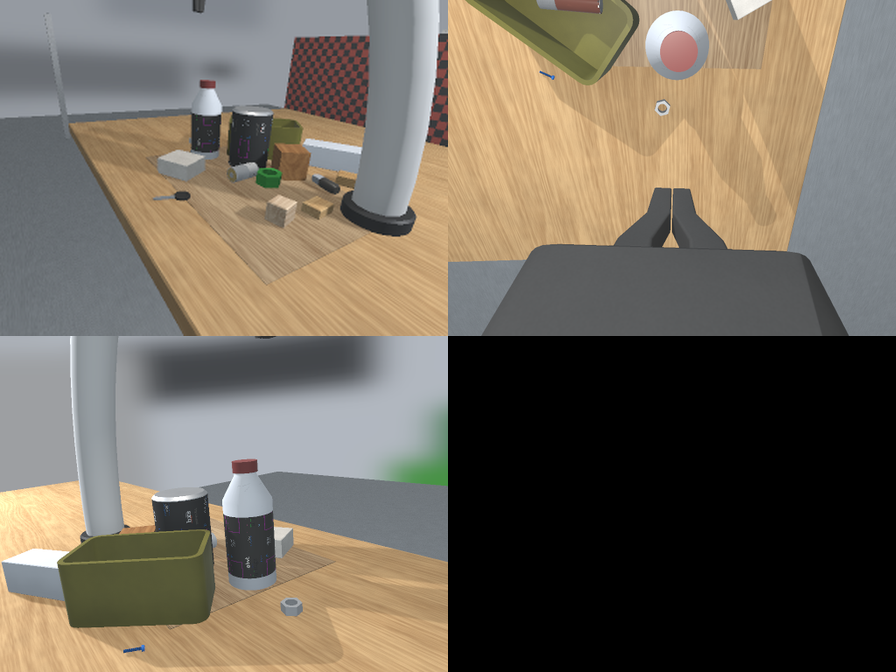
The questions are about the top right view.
**Question:** What distance separates the nut at column 659, row 110 from the camera (meters)? Round it. Digits only.
**Answer:** 0.39

**Question:** Distance from the nut at column 659, row 110 to the battery at column 572, row 6 (meters)? Round it. Digits only.
**Answer:** 0.16

**Question:** camera to the battery at column 572, row 6 distance pls
In meters, please. Round it. Digits only.
**Answer:** 0.31

